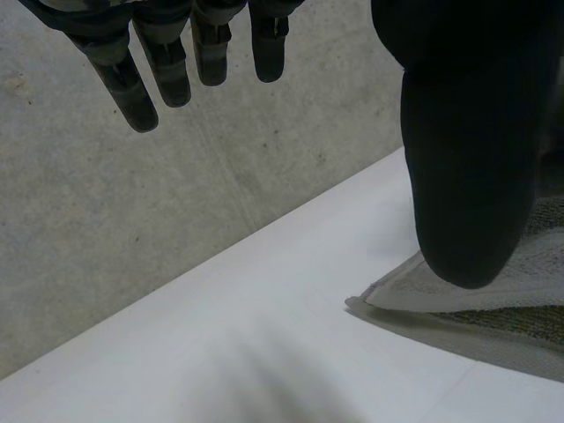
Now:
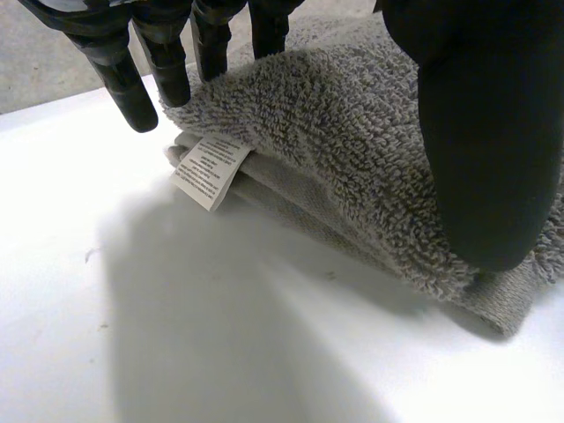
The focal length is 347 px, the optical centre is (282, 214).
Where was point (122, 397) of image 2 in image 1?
out of view
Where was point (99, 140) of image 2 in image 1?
[243, 300]
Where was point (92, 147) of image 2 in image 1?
[240, 308]
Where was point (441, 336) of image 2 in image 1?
out of view
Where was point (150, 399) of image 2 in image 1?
out of view
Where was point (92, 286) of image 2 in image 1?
out of view
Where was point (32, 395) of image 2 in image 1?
out of view
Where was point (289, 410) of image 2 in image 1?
out of view
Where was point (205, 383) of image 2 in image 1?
out of view
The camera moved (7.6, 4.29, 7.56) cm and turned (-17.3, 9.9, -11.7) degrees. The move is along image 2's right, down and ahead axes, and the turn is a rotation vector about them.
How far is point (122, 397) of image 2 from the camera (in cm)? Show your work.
Same point in image 1: out of view, so can't triangulate
Estimated depth ~ 22.5 cm
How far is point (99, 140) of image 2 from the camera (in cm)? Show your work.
Same point in image 1: (243, 300)
Lens distortion: small
Without the rotation = (243, 300) rotated by (17.3, -9.9, 11.7) degrees = (176, 179)
Parallax in x = 176 - 99 = 77 px
Pixels from centre = 176 - 282 = -106 px
Depth = (focal length * move right - pixels from centre * move ahead) / parallax = (347 * 7.6 - (-106) * 7.56) / 77 = (2637.2 - (-801.36)) / 77 = 3438.56 / 77 = 44.7 cm
